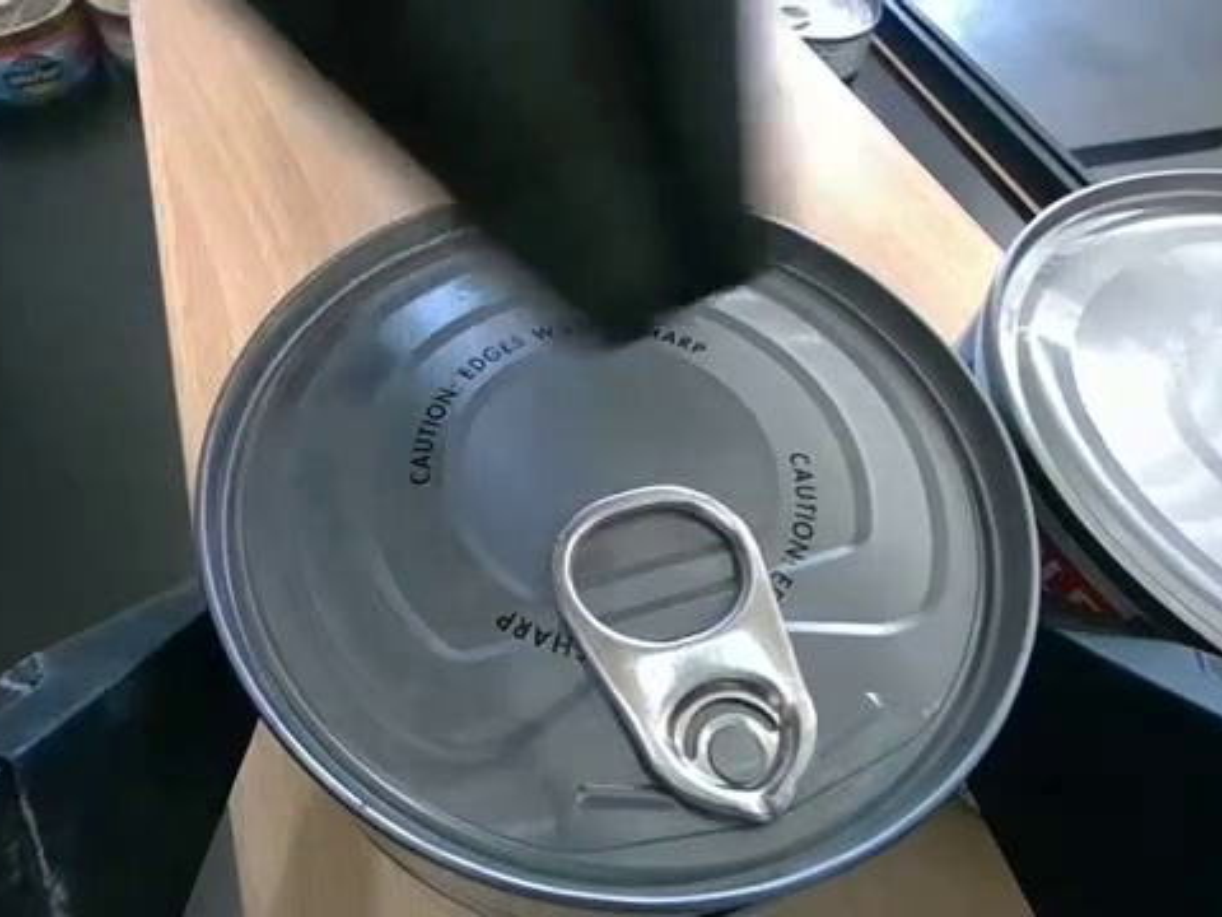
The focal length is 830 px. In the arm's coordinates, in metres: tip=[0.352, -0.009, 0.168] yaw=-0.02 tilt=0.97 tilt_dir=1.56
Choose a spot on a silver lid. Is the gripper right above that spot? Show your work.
Silver lid: pixel (1169, 294)
Where the gripper would land: (610, 600)
Error right in the image ≈ 0.071 m
Error up in the image ≈ 0.029 m
Image right, in the arm's axes = (cos(yaw), sin(yaw)) = (cos(-0.02), sin(-0.02)) = (1.000, -0.020)
Image up, in the arm's axes = (-sin(yaw), cos(yaw)) = (0.020, 1.000)
Move = error right · image right + error up · image up = 0.071 · (1.000, -0.020) + 0.029 · (0.020, 1.000) = (0.072, 0.028) m
Target = tip + move = (0.352, -0.009) + (0.072, 0.028) = (0.424, 0.019) m
Distance to move = √(0.072² + 0.028²) = 0.077 m
Lined up (within 0.02 m)? 0.077 ≥ 0.02, so no
